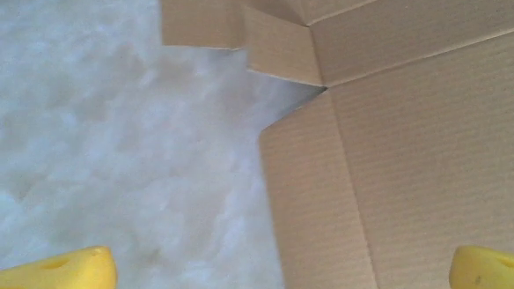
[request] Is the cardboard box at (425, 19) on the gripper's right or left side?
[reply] Right.
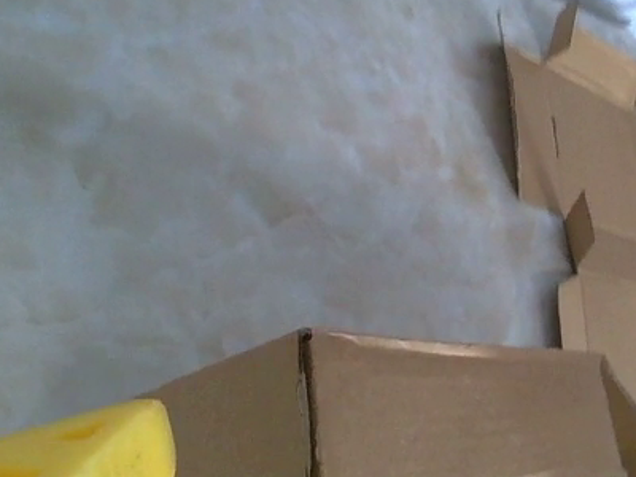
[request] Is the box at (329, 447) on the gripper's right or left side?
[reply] Left.
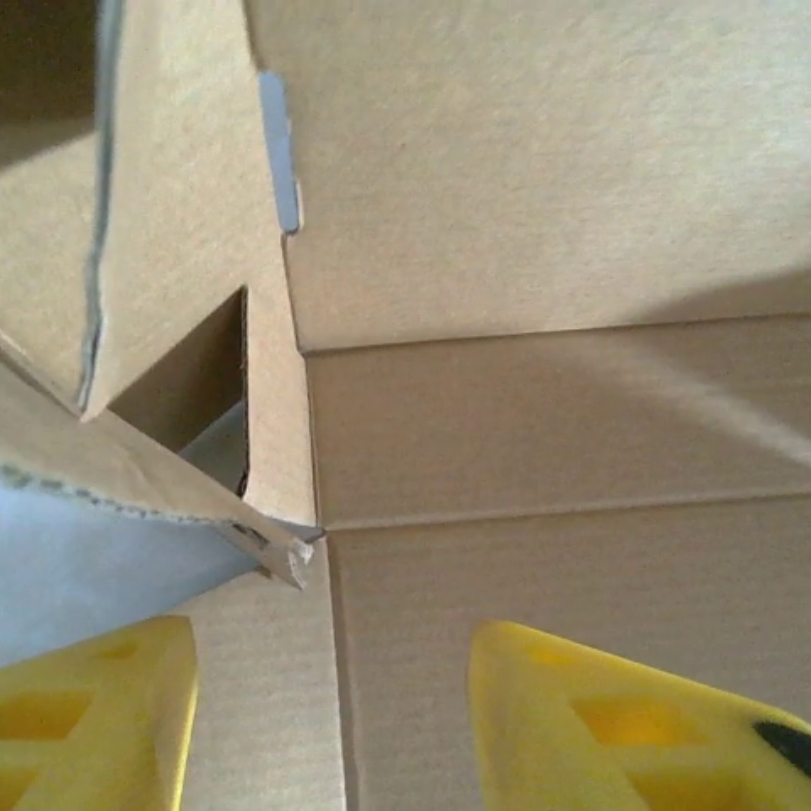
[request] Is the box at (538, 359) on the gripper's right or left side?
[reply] Right.
